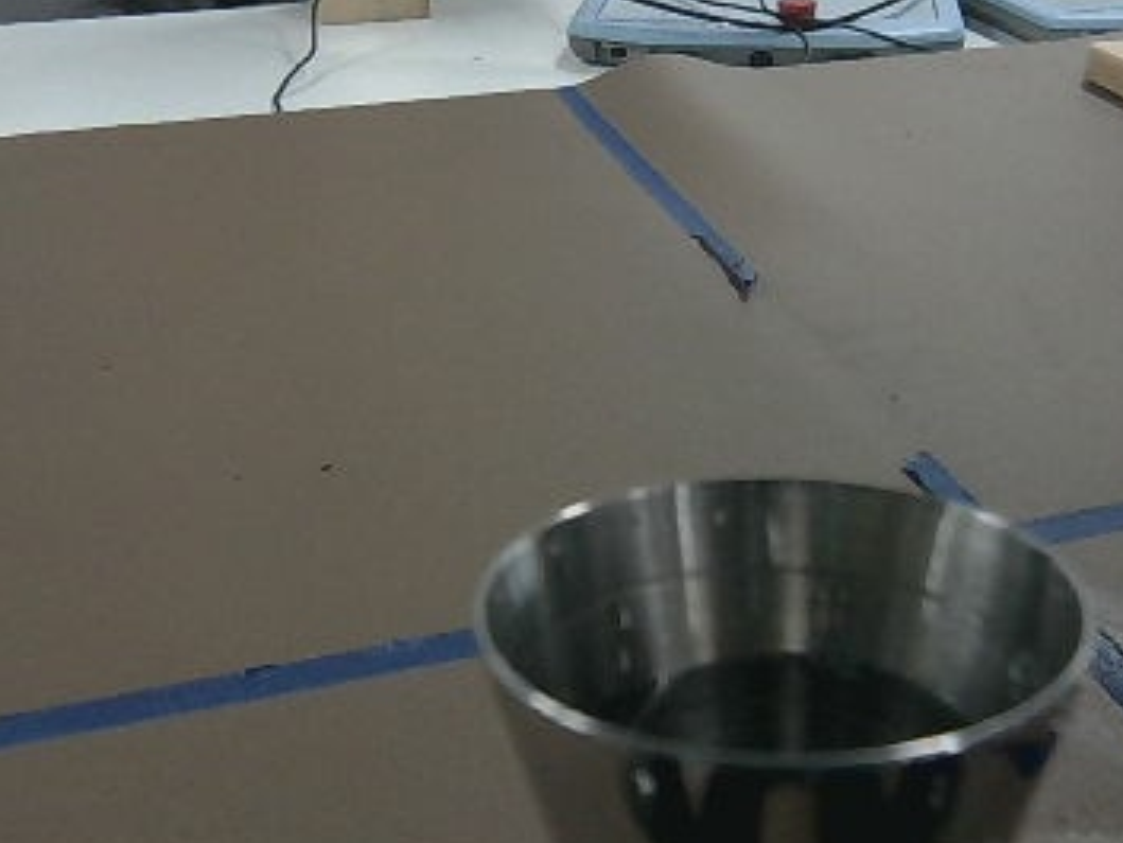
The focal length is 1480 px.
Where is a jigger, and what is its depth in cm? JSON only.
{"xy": [784, 698], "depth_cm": 15.0}
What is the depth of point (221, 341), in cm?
44.7
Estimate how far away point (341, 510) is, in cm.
36.1
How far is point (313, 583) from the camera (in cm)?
33.3
